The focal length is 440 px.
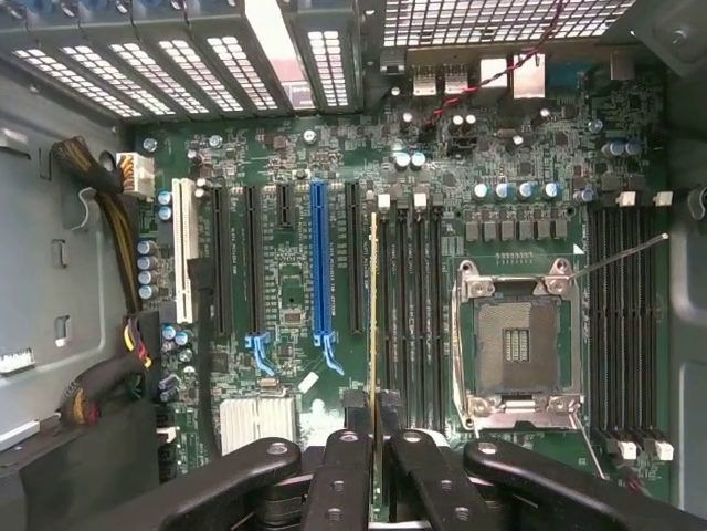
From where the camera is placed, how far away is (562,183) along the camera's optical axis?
26.0cm

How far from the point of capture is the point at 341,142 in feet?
0.874

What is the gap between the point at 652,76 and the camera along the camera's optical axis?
0.255 m

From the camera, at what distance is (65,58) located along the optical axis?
183 millimetres

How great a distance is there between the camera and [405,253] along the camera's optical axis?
0.264 metres

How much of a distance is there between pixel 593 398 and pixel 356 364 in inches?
5.64

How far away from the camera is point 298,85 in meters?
0.225

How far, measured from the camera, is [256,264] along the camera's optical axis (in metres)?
0.262

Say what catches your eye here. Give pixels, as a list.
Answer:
- ram (373,322)

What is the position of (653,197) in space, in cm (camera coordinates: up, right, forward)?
(4.2, 17.0, 24.3)

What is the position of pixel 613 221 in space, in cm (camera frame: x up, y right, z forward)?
(2.9, 15.5, 25.6)

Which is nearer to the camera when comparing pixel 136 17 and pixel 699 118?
pixel 136 17

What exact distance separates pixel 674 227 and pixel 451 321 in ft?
0.472

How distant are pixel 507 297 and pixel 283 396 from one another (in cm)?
15.0

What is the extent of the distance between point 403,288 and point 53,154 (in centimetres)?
19.5

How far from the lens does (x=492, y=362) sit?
0.862 ft

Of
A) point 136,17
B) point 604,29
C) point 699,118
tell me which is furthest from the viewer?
point 699,118

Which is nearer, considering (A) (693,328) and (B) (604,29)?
(B) (604,29)
